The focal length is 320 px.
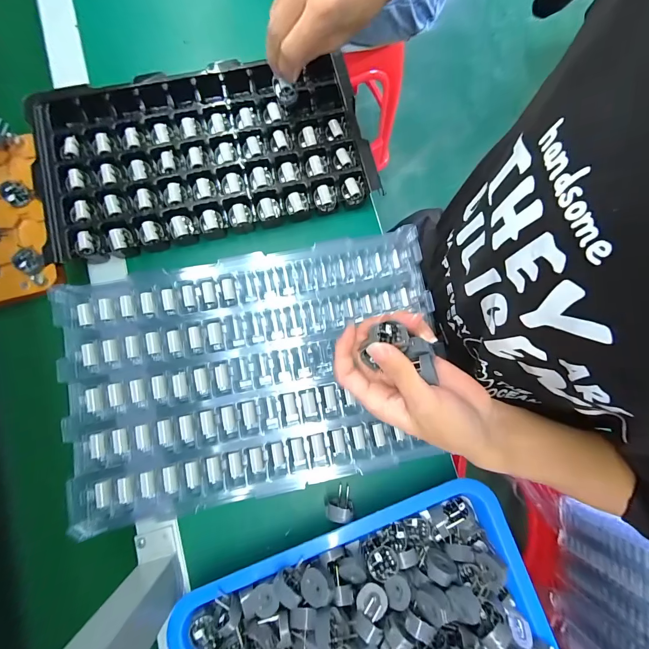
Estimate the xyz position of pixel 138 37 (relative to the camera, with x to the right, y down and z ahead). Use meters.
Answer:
(-0.311, -0.481, 0.534)

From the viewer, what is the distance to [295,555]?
0.30 m

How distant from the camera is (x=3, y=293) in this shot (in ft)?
1.15

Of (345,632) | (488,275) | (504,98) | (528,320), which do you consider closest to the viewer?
(528,320)

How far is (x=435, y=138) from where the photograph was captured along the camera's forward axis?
1184 mm

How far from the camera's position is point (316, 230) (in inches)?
15.24

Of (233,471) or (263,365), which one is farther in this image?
(263,365)

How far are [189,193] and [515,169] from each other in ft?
1.04

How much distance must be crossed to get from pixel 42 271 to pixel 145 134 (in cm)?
19.1

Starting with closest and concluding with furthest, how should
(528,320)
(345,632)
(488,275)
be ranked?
1. (528,320)
2. (488,275)
3. (345,632)

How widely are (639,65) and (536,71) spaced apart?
1.30 meters

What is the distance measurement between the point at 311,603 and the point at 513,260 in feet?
1.06

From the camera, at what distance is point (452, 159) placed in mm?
1166

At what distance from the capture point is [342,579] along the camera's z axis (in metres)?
0.30

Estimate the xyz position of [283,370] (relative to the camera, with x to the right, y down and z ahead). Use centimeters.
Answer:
(-4.3, 4.8, 33.1)

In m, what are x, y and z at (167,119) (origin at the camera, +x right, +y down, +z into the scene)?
(-0.178, -0.233, 0.363)

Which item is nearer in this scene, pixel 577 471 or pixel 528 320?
pixel 528 320

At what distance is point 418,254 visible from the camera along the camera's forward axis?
33.7 cm

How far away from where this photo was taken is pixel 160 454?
296 millimetres

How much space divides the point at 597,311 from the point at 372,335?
0.14m

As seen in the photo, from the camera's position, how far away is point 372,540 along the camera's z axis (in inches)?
12.67

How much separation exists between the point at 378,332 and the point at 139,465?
250mm

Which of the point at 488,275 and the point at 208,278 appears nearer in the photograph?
the point at 488,275
